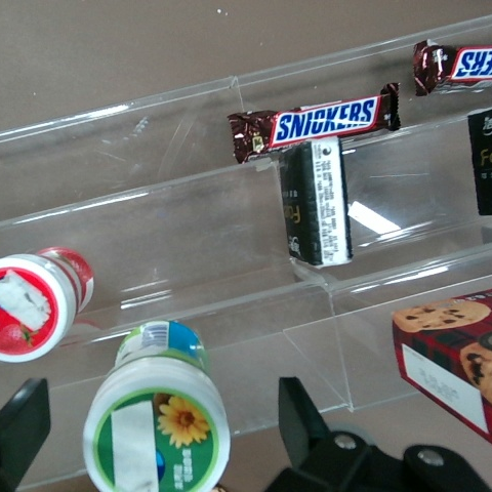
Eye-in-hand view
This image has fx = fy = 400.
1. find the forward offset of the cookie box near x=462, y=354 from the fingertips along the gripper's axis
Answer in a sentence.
For the fingertips to be even with the cookie box near x=462, y=354, the arm must advance 0.7 inches.
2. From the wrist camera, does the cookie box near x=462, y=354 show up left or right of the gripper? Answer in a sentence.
To line up with the cookie box near x=462, y=354, the gripper must shift right.
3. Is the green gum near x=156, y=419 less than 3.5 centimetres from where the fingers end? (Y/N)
Y
